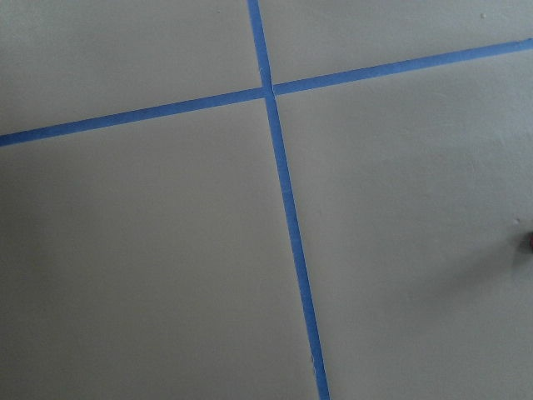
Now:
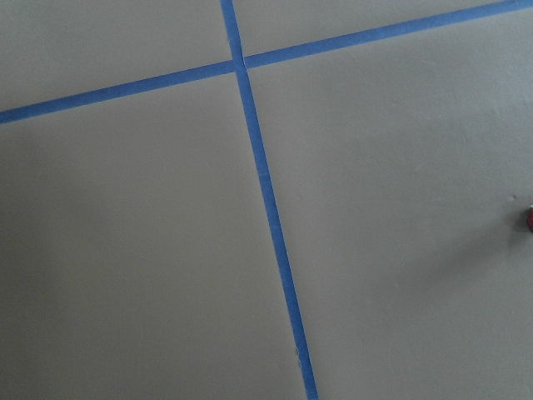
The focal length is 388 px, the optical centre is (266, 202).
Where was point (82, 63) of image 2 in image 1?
[126, 86]
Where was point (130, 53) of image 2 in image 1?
[170, 78]
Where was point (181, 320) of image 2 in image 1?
[204, 324]
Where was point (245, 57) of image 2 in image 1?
[274, 85]
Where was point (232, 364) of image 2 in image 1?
[251, 369]
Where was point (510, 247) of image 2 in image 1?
[514, 267]
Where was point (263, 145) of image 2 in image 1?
[287, 164]
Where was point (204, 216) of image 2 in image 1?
[230, 228]
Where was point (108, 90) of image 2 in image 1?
[149, 110]
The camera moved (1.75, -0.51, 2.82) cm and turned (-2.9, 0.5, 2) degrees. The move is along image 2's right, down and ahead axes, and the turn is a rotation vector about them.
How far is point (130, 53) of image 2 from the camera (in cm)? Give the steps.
In image 1: (170, 78)
Lens distortion: small
Corrected for the turn = (170, 78) rotated by (2.9, -0.5, -2) degrees = (160, 59)
Parallax in x = 160 - 130 = 30 px
Pixels from centre = 160 - 266 = -106 px
Depth = (focal length * move right - pixels from centre * move ahead) / parallax = (388 * 1.75 - (-106) * 2.82) / 30 = (679 - (-298.92)) / 30 = 977.92 / 30 = 32.6 cm
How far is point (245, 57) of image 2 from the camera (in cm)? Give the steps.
In image 1: (274, 85)
Lens distortion: small
Corrected for the turn = (274, 85) rotated by (2.9, -0.5, -2) degrees = (266, 63)
Parallax in x = 266 - 245 = 21 px
Pixels from centre = 266 - 266 = 0 px
Depth = (focal length * move right - pixels from centre * move ahead) / parallax = (388 * 1.75 - 0 * 2.82) / 21 = (679 - 0) / 21 = 679 / 21 = 32.3 cm
